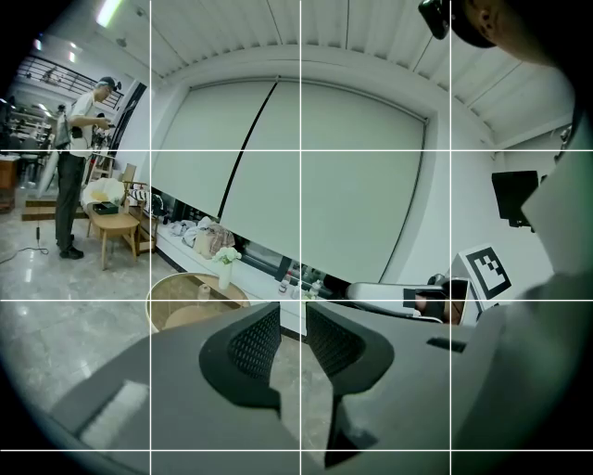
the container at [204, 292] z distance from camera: 2 ft
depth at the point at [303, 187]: 4 ft
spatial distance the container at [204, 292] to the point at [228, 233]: 3 ft
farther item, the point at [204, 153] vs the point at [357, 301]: The point at [204, 153]
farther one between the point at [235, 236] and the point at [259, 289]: The point at [235, 236]
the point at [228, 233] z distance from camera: 5 ft
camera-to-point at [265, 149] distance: 4 ft
